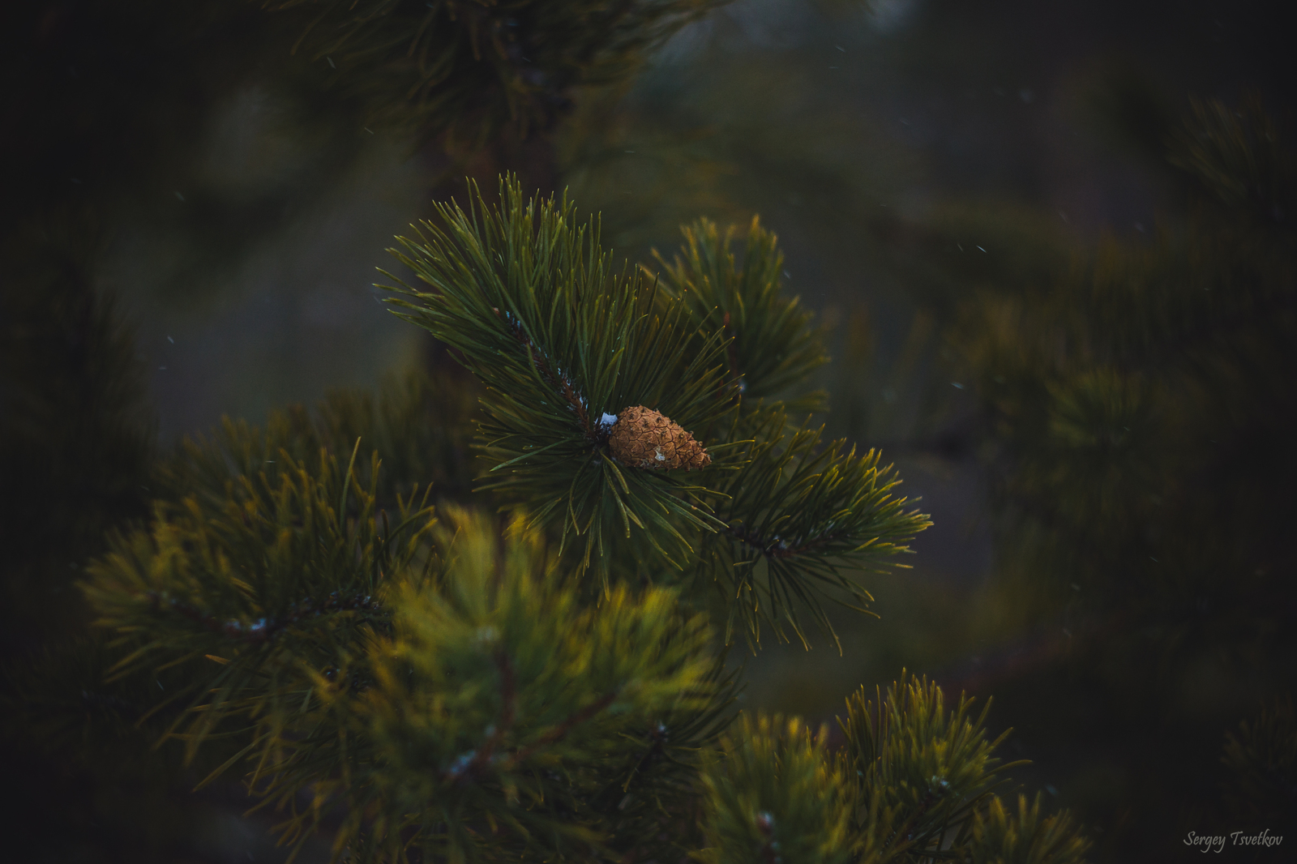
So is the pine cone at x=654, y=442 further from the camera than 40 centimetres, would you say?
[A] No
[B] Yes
A
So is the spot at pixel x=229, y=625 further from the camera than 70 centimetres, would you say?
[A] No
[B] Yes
A
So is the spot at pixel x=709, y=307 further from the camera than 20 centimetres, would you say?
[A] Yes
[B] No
A
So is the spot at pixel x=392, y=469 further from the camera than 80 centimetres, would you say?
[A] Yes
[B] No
B
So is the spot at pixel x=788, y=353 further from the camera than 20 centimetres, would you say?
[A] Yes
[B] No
A
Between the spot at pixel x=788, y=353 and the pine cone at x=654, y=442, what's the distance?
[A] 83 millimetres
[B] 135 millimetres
B
